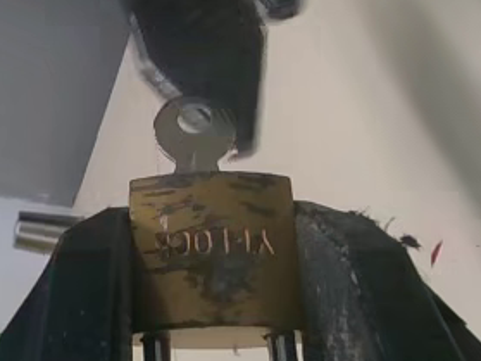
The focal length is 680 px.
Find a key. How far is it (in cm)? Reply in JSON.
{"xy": [195, 133], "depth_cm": 11.2}
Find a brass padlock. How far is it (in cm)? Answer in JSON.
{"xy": [212, 253], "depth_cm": 8.8}
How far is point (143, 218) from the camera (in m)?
0.093
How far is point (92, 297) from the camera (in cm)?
7.2
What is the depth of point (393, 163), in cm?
20.9
